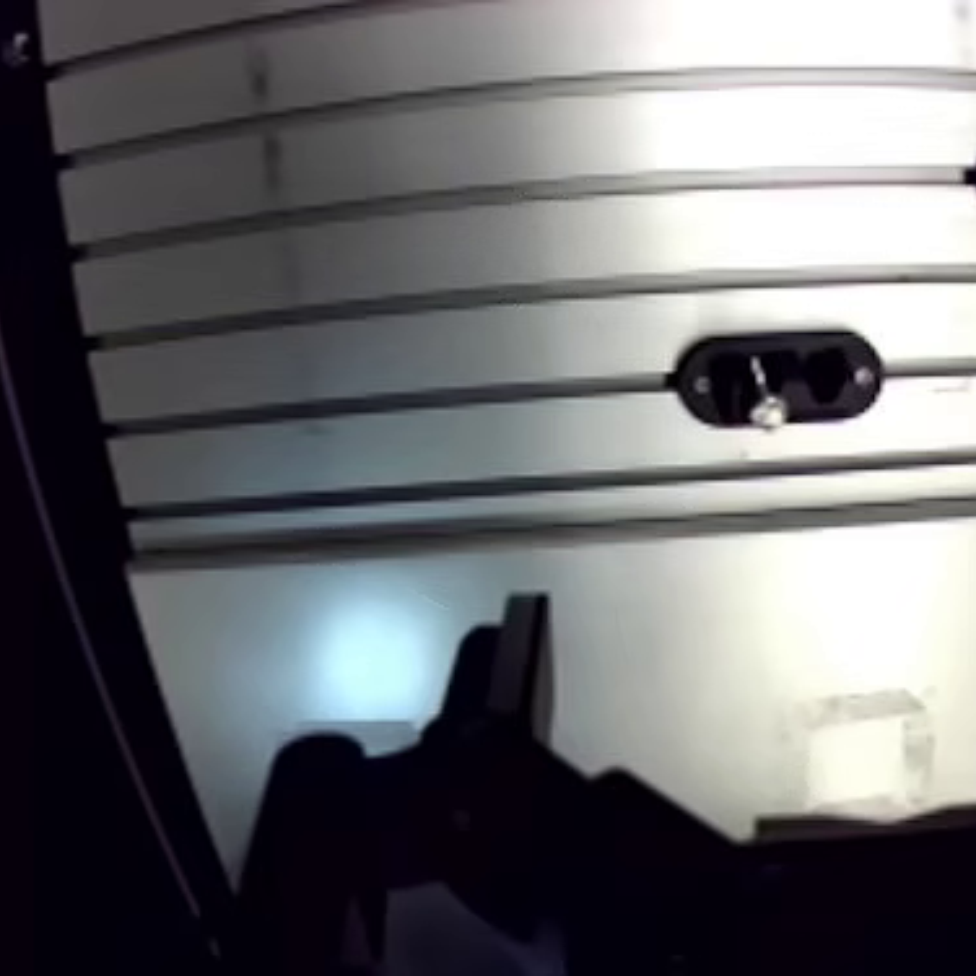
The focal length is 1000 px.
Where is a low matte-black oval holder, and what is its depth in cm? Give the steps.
Pixel: (772, 380)
Opposite edges: (668, 383), (883, 375)
Size in pixels = √((883 - 668)² + (383 - 375)²) = 215 px
True size ≈ 10.9 cm
Depth = focal length × true size / size in pixels = 1000 × 10.9 / 215 = 50.7 cm
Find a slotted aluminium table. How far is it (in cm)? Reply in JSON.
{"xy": [305, 289], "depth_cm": 47.4}
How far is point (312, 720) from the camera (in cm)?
55.2
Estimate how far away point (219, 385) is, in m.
0.49
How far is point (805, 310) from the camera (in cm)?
48.6
